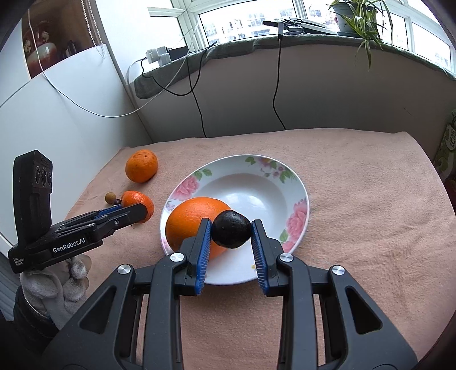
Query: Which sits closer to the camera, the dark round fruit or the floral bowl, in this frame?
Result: the dark round fruit
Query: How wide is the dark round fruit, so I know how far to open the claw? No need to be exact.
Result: 26 millimeters
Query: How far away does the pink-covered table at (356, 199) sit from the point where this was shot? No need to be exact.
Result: 181 millimeters
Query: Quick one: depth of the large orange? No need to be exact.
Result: 145 millimeters
